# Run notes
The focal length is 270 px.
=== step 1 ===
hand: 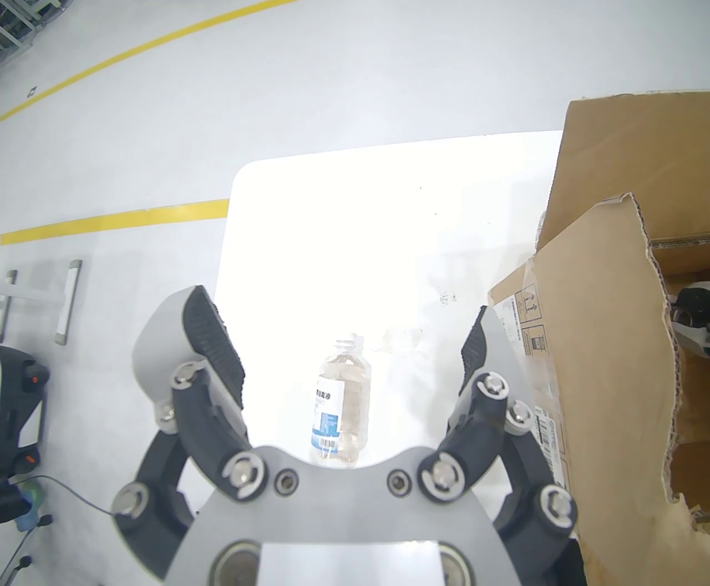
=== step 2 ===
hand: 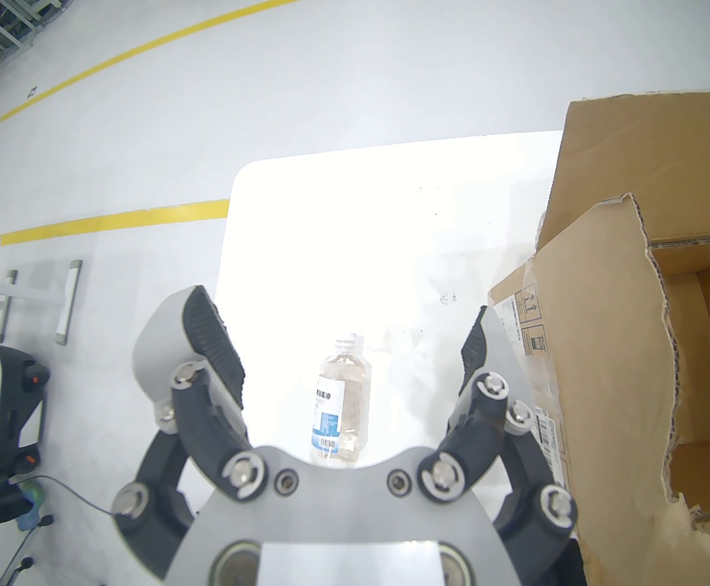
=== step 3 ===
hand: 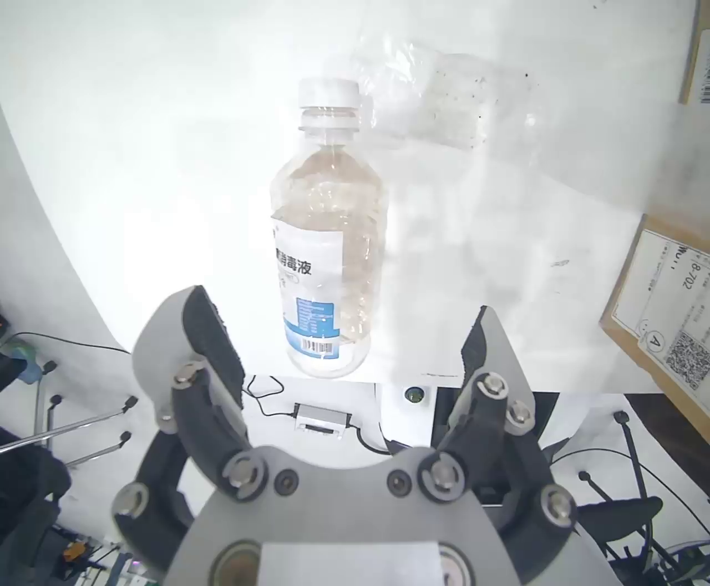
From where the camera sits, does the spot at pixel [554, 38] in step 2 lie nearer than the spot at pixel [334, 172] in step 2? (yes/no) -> no
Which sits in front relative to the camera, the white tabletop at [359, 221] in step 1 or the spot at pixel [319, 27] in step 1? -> white tabletop at [359, 221] in step 1
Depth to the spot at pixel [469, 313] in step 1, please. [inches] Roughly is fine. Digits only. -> 15
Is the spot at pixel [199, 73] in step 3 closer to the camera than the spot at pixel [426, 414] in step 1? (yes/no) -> yes
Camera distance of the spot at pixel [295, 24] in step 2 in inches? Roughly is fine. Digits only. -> 57
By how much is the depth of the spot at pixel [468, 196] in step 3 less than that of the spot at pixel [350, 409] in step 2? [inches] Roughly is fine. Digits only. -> 7
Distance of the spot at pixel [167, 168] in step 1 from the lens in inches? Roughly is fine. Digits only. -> 56
